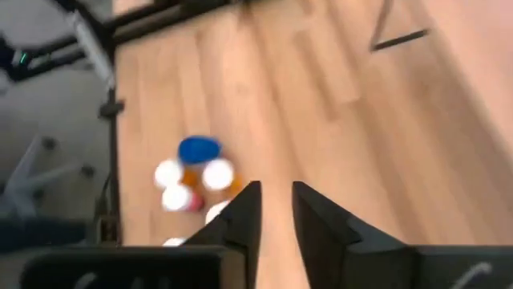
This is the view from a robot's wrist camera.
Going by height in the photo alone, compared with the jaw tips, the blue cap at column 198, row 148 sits higher.
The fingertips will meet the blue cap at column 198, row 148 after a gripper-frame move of 0.095 meters left, 0.082 meters down and 0.265 meters forward.
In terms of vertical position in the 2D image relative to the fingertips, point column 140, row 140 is further up.
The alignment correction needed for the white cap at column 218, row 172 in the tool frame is 0.065 meters left and 0.115 meters down.
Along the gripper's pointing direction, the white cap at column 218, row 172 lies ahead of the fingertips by 0.253 meters.
